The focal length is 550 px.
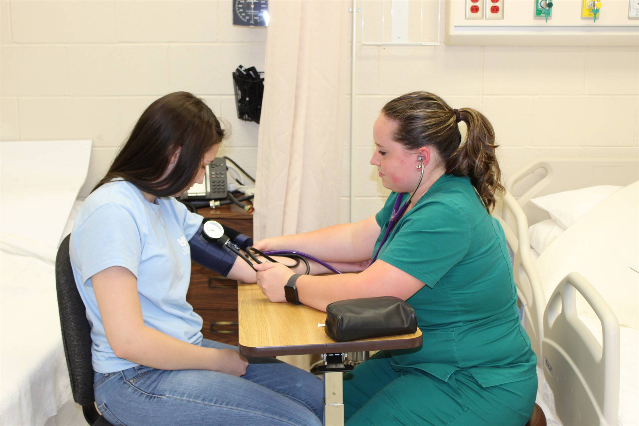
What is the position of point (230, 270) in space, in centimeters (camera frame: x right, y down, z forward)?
(-25, 16, 154)

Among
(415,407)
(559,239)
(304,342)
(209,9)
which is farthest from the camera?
(209,9)

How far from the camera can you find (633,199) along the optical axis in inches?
80.6

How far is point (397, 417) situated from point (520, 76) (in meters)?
1.89

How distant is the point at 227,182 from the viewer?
2.57 m

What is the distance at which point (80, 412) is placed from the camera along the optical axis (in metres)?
1.80

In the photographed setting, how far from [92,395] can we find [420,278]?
77cm

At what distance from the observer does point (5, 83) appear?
8.40 feet

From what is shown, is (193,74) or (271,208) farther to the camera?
(193,74)

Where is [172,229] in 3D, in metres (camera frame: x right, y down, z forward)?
(-0.37, 0.04, 1.38)

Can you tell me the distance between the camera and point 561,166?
250 centimetres

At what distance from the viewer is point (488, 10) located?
239 cm

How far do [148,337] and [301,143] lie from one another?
1182 millimetres

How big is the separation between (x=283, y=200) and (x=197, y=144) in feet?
2.98

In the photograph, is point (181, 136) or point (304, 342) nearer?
point (304, 342)

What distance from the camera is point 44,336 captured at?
1.61m

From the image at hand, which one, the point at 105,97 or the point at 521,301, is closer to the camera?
the point at 521,301

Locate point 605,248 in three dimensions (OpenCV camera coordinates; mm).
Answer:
(1014, 127, 1958)

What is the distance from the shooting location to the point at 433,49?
252 cm

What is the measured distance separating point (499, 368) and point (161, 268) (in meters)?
0.80

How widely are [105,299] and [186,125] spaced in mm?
416

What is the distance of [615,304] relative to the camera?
182 centimetres

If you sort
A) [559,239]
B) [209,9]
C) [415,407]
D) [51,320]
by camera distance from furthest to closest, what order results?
[209,9], [559,239], [51,320], [415,407]
